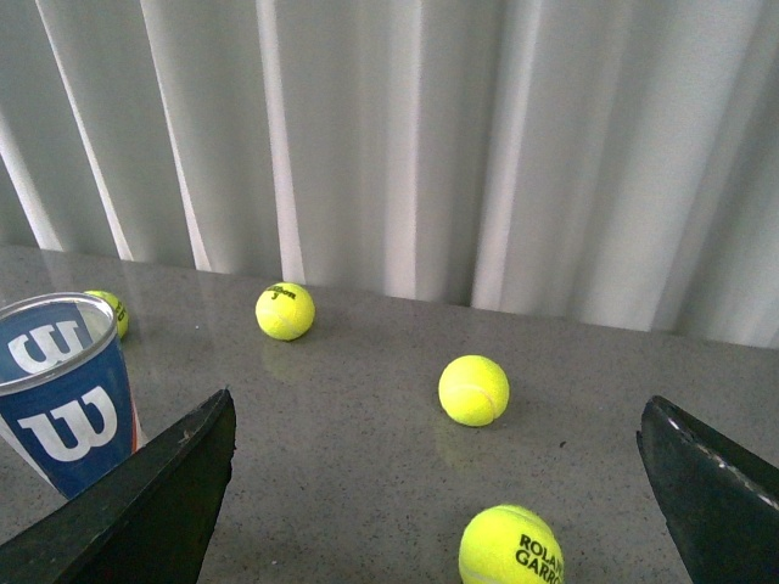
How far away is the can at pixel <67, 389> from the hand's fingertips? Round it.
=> About 20 cm
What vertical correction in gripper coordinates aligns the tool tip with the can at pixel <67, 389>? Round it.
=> Down by 8 cm
